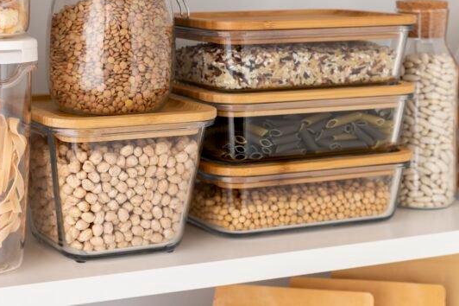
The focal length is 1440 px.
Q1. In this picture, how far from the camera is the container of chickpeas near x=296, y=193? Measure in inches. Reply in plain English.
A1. The depth of the container of chickpeas near x=296, y=193 is 48.4 in.

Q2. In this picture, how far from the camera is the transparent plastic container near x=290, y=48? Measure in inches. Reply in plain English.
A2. The depth of the transparent plastic container near x=290, y=48 is 48.4 in.

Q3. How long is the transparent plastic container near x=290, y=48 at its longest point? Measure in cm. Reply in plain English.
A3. At its longest, the transparent plastic container near x=290, y=48 measures roughly 19.6 cm.

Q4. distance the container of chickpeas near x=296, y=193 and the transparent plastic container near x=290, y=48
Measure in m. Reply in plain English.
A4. The direct distance between the container of chickpeas near x=296, y=193 and the transparent plastic container near x=290, y=48 works out to 0.123 m.

